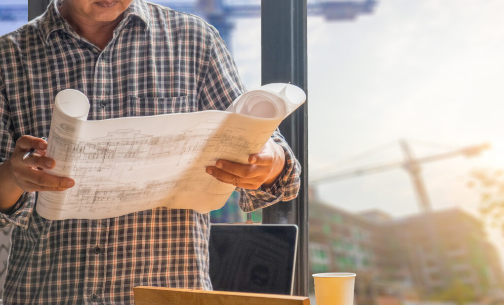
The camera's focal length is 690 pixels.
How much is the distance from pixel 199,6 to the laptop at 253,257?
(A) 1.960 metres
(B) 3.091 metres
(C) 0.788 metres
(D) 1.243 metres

C

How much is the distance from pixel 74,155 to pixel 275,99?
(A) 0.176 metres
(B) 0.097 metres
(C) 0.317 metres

C

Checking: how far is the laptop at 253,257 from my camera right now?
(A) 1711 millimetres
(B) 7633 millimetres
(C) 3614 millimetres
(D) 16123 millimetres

A

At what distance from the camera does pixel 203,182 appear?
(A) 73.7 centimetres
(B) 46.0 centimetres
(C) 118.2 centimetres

C

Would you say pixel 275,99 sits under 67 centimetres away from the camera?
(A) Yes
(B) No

B

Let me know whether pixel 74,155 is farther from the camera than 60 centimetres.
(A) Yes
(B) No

A

